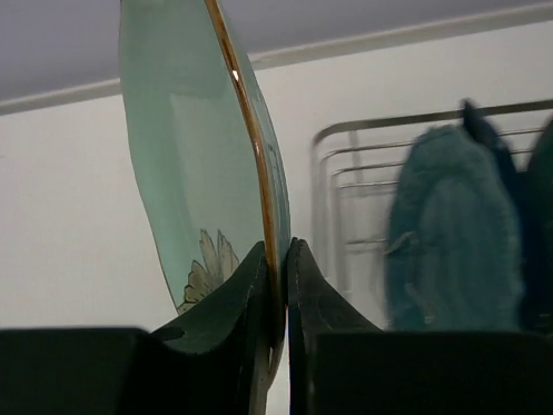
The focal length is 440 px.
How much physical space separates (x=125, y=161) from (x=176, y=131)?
1.231 ft

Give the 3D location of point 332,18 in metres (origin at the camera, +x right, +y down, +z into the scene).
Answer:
(0.072, -0.243, 0.553)

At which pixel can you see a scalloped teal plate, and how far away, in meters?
(453, 236), 0.319 meters

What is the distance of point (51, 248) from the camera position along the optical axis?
52.9 centimetres

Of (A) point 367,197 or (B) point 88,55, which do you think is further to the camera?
(B) point 88,55

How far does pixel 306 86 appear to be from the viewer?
1.810ft

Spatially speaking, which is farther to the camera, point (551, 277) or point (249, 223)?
point (551, 277)

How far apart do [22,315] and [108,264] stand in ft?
0.355

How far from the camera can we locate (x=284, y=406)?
402mm

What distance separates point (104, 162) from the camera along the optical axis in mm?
569

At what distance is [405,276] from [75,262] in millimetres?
371

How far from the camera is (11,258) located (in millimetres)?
536

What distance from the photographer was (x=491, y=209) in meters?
0.279

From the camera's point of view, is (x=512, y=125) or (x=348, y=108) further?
(x=348, y=108)

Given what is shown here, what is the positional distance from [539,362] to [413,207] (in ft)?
1.157

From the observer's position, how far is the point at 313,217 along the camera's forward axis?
1.555 ft

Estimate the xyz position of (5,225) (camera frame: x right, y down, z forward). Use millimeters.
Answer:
(-338, 22, 560)

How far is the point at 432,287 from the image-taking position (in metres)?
0.335
